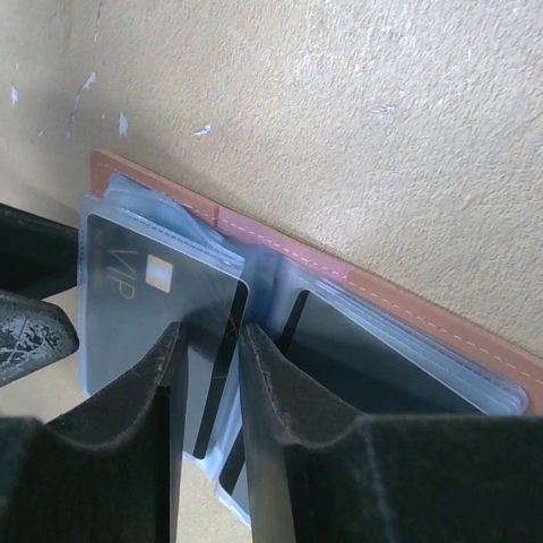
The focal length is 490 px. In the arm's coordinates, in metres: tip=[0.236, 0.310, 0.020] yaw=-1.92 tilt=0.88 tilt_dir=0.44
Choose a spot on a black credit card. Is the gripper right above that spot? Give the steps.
Black credit card: at (154, 287)
Where the gripper would land: (213, 329)
Offset right in the picture ≈ -0.016 m
Offset up in the picture ≈ 0.012 m
Picture right, in the arm's axes = (cos(yaw), sin(yaw)) = (cos(-1.92), sin(-1.92)) = (-0.342, -0.940)
Picture up, in the arm's axes = (-sin(yaw), cos(yaw)) = (0.940, -0.342)
Move = offset right × picture right + offset up × picture up = -0.016 × (-0.342, -0.940) + 0.012 × (0.940, -0.342) = (0.017, 0.011) m
New position = tip + move = (0.236, 0.310) + (0.017, 0.011) = (0.253, 0.321) m
Length of the move = √(0.017² + 0.011²) = 0.02025 m
Lined up (within 0.02 m)? 0.02025 ≥ 0.02, so no
